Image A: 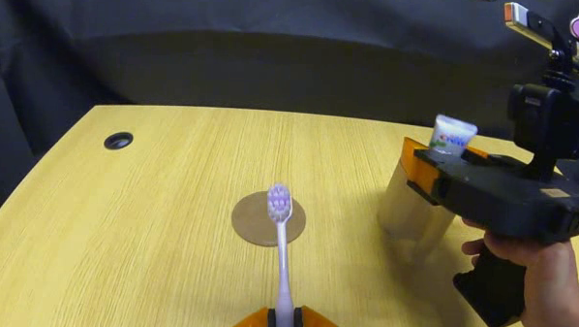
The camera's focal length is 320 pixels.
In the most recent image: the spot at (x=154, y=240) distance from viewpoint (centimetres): 34
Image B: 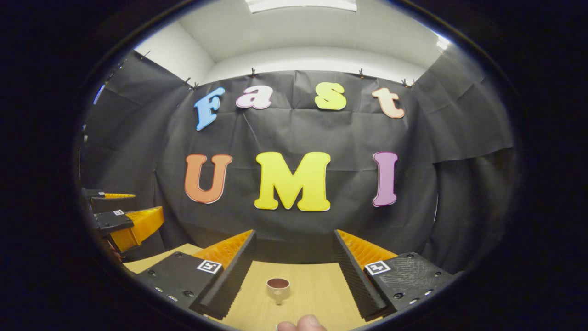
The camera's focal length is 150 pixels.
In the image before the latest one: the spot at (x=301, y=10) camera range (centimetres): 50
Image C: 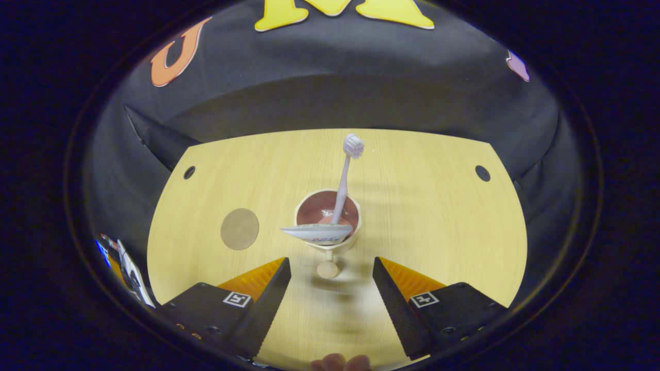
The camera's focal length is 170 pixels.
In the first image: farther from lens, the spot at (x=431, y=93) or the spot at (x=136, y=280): spot at (x=431, y=93)
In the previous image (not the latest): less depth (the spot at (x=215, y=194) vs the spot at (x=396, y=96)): spot at (x=215, y=194)
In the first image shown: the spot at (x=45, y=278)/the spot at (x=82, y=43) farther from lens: spot at (x=82, y=43)
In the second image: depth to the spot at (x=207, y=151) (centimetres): 70
